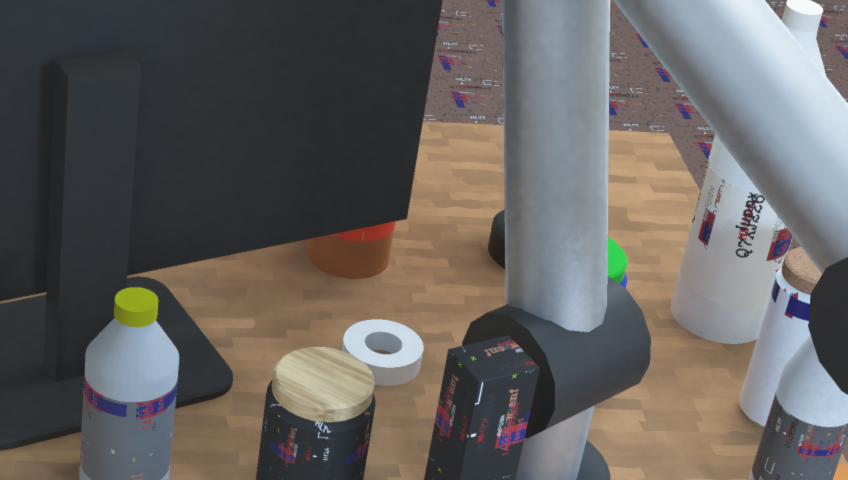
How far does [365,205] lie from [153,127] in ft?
0.754

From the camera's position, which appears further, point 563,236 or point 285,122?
point 285,122

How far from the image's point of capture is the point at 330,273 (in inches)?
62.87

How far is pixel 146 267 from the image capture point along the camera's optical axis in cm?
142.1

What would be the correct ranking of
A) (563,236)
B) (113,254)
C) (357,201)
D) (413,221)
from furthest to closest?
(413,221) → (357,201) → (113,254) → (563,236)

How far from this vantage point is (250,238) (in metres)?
1.463

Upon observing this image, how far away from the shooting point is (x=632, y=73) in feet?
12.482

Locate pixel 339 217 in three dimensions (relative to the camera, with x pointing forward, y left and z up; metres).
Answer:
(1.503, 0.071, 0.019)

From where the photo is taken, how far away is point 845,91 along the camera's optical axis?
388.0 cm

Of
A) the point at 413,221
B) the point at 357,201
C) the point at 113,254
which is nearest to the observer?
the point at 113,254

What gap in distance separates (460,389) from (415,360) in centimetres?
29.3

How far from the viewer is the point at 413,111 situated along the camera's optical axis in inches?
58.41

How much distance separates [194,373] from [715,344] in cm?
47.1

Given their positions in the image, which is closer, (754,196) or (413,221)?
(754,196)

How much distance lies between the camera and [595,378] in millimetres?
1268

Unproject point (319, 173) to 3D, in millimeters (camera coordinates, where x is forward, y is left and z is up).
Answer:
(1465, 85, 54)

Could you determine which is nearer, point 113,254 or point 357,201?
point 113,254

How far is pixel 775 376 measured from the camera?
4.803 feet

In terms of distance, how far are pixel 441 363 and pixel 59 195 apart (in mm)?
369

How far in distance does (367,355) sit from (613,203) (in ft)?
1.334

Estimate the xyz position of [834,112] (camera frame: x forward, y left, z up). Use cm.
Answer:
(104.4, -23.9, 7.4)

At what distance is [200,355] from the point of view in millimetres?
1454

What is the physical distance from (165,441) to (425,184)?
0.536 m
